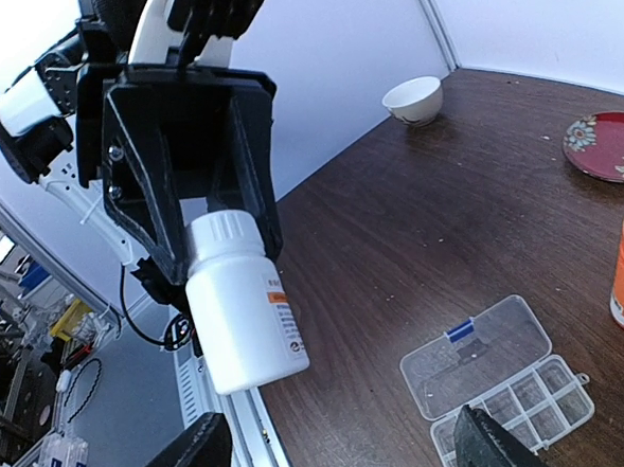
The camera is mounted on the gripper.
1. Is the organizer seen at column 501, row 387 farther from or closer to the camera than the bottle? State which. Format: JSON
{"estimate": "farther"}
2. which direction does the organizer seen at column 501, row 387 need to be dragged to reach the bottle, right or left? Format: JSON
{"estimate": "left"}
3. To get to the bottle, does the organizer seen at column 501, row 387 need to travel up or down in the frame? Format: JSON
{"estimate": "up"}
